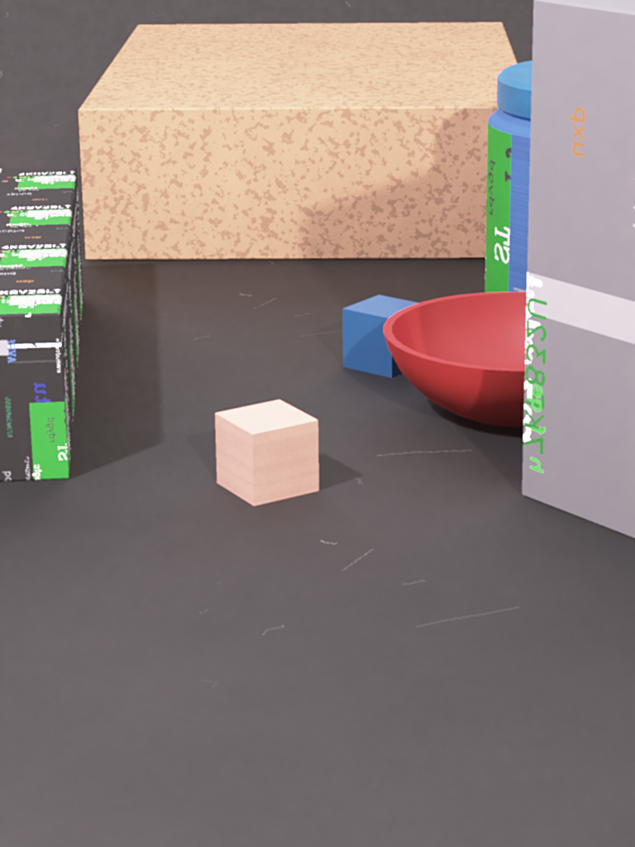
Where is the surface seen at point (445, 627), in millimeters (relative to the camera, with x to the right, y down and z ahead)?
(37, 58, 594)

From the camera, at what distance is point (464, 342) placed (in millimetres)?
799

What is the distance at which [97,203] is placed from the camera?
0.966m

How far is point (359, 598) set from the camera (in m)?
0.613

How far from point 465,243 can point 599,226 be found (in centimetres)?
33.5

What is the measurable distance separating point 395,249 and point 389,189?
29 mm

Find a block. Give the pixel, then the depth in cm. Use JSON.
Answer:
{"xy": [267, 452], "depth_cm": 68.0}

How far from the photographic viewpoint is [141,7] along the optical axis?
5.720ft

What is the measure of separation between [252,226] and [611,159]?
364mm

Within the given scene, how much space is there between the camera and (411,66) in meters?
1.046

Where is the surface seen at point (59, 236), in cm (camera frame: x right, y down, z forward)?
(-9.7, -7.1, 78.3)

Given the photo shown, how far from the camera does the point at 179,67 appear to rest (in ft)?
3.449

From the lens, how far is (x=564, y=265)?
64.9 cm

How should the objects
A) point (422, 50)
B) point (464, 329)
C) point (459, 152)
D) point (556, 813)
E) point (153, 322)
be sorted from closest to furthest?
point (556, 813)
point (464, 329)
point (153, 322)
point (459, 152)
point (422, 50)

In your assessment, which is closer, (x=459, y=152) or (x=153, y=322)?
(x=153, y=322)

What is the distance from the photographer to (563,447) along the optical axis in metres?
0.668

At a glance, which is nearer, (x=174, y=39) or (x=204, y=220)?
(x=204, y=220)

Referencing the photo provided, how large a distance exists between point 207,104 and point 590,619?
17.04 inches
